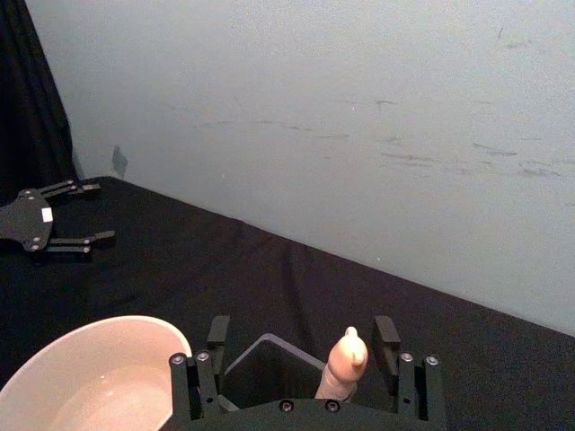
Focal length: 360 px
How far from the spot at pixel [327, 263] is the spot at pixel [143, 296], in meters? 0.243 m
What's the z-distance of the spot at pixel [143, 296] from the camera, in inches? 17.3 in
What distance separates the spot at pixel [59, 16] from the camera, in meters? 0.716 m
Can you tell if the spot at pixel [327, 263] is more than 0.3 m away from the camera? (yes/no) Yes
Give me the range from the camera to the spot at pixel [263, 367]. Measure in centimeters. 21.5 cm
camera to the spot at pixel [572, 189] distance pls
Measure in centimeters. 32.3 cm
